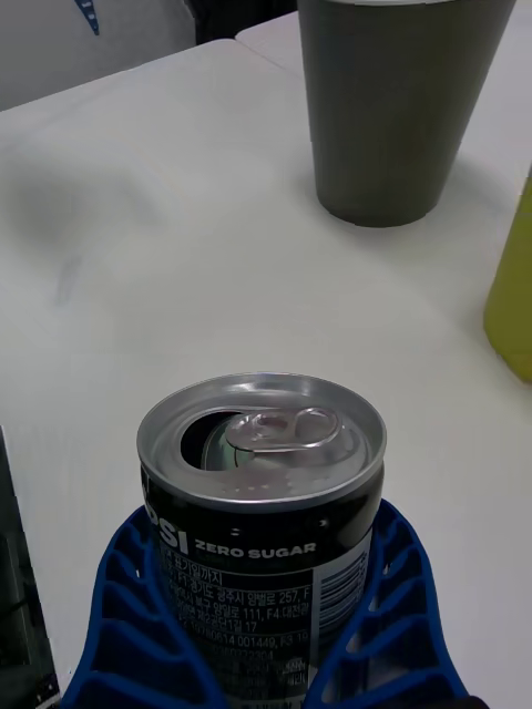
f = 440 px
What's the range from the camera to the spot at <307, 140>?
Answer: 63.8 centimetres
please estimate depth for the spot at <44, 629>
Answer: 30.3 centimetres
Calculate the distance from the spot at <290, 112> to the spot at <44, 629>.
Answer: 72.8 centimetres
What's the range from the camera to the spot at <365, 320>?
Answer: 43.4 centimetres
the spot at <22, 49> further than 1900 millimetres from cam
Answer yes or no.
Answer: no
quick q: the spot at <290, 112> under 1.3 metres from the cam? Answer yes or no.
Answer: yes
